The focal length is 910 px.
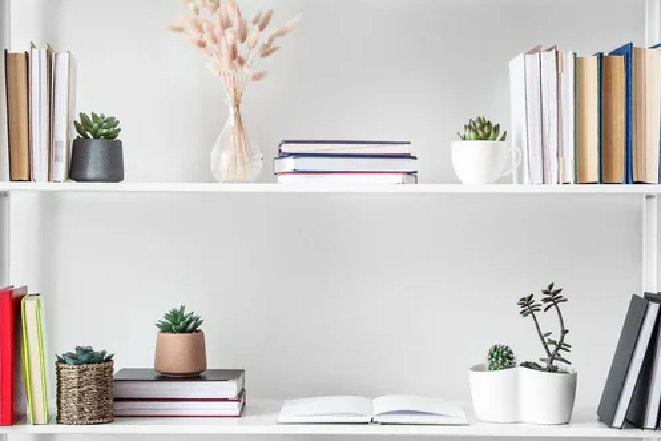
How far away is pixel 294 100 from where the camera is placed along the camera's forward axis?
1.91 m

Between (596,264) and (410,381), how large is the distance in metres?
0.46

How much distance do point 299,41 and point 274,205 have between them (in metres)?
0.35

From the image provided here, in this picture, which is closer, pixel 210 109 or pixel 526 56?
pixel 526 56

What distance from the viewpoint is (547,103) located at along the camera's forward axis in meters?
1.61

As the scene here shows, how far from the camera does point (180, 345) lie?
66.4 inches

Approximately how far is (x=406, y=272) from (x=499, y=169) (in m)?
0.37

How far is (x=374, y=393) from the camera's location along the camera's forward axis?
1.92 m

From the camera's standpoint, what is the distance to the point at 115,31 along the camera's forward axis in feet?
6.26

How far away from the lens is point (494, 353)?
5.45 ft

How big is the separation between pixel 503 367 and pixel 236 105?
2.23ft

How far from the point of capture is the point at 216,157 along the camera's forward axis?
1667 millimetres

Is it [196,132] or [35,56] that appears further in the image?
[196,132]

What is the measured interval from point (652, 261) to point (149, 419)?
1055 millimetres

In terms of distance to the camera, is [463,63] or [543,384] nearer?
[543,384]

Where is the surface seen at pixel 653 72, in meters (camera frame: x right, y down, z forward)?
(0.57, -0.26, 1.61)

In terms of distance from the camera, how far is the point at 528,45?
1.92 m

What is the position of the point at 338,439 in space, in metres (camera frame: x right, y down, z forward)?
(0.02, 0.46, 1.93)

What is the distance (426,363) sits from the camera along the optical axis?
6.29 ft

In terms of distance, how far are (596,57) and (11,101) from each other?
1028 mm

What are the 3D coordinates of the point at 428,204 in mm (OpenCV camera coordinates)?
(206, -33, 1915)
